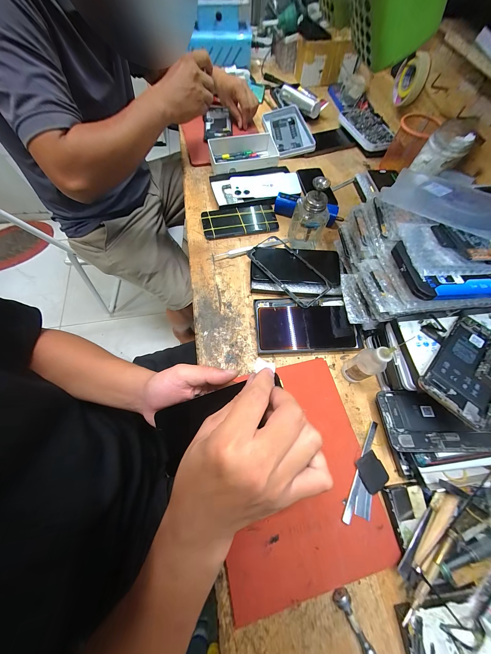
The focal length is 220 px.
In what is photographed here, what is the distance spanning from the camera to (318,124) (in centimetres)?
56.4

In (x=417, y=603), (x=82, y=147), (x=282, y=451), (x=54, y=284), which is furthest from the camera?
(x=54, y=284)

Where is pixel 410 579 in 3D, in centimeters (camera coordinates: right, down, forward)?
(18.2, 28.0, 23.8)

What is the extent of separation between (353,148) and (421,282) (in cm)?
48.2

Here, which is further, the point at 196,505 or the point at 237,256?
the point at 237,256

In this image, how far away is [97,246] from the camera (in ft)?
2.020

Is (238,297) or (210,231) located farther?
(210,231)

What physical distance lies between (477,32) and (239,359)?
0.609 m

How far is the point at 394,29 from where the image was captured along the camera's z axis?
0.177m

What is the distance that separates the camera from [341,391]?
333 mm

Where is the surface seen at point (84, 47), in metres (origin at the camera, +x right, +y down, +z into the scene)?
(-0.297, -0.516, 0.399)

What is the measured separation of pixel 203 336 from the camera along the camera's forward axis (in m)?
0.358

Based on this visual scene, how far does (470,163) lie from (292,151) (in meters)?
0.349

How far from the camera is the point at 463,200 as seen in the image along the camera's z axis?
283 millimetres

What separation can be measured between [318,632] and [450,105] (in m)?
0.846

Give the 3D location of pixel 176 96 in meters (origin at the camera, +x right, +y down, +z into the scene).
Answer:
(-0.121, -0.405, 0.379)

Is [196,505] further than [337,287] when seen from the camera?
No

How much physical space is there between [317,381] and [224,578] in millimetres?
258

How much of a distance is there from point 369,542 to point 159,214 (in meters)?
0.860

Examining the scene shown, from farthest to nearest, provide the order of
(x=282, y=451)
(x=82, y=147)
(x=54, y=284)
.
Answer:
(x=54, y=284)
(x=82, y=147)
(x=282, y=451)

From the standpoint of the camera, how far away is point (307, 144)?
0.515m

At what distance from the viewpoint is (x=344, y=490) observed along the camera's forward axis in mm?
277

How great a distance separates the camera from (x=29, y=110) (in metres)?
0.327
